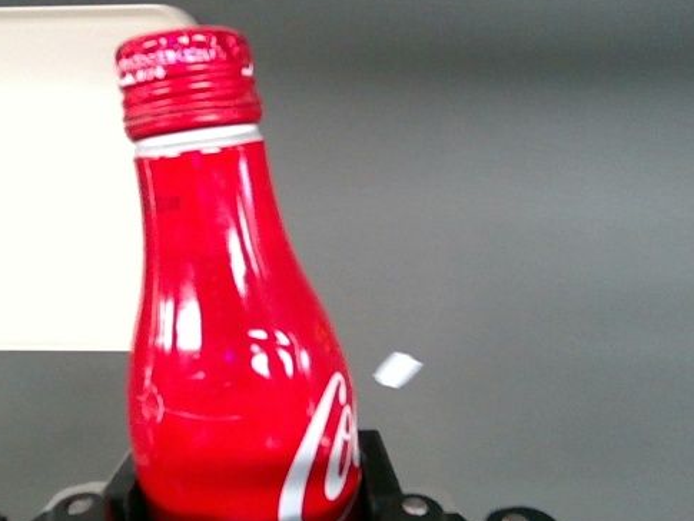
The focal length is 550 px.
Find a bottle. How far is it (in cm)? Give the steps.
Pixel: (243, 411)
Edges: (136, 328), (324, 311)
Apparent size = sqrt((324 - 136)**2 + (328 - 311)**2) = 189 px
True size ~ 4.0 cm
Distance from the camera = focal length * true size / apparent size = 550 * 4.0 / 189 = 11.6 cm
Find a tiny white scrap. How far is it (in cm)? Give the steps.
Pixel: (399, 368)
Edges: (383, 384), (411, 356)
Apparent size = sqrt((411 - 383)**2 + (384 - 356)**2) = 40 px
True size ~ 3.1 cm
Distance from the camera = focal length * true size / apparent size = 550 * 3.1 / 40 = 42.6 cm
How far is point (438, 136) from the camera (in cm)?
42.2
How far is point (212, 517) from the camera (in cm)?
11.3
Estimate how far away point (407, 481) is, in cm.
45.4
